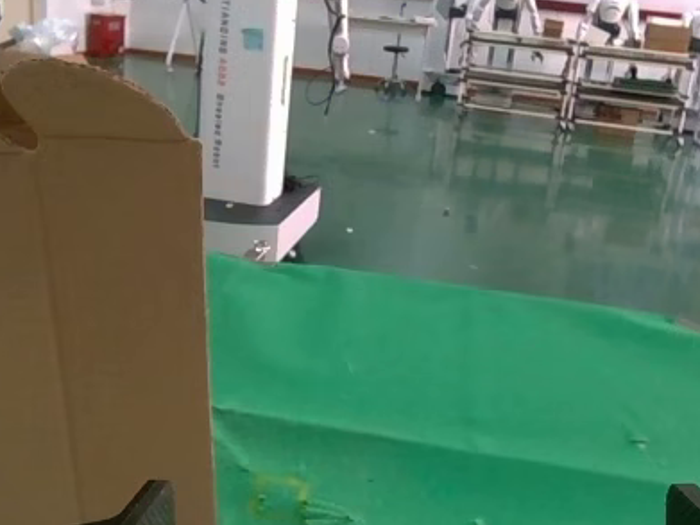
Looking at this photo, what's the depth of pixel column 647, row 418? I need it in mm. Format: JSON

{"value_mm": 582}

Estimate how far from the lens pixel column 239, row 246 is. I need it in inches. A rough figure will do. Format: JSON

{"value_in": 89}

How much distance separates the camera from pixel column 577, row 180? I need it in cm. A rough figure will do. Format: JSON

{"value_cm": 445}

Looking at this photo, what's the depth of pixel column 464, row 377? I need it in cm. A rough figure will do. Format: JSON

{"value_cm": 62}

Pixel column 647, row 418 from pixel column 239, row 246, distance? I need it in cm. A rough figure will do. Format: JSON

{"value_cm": 179}

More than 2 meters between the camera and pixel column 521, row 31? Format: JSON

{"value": true}

